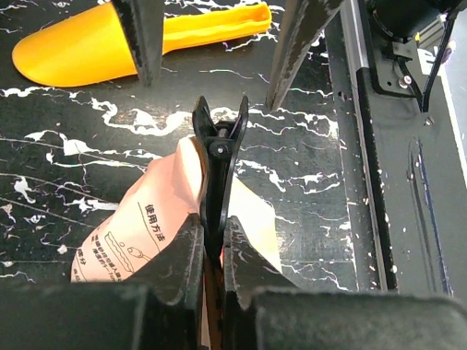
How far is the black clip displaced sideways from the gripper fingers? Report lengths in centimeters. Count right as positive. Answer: +0.3
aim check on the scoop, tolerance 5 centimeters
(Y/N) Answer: N
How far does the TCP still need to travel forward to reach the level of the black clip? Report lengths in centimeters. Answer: 2.5
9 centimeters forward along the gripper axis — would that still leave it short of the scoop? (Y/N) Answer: Y
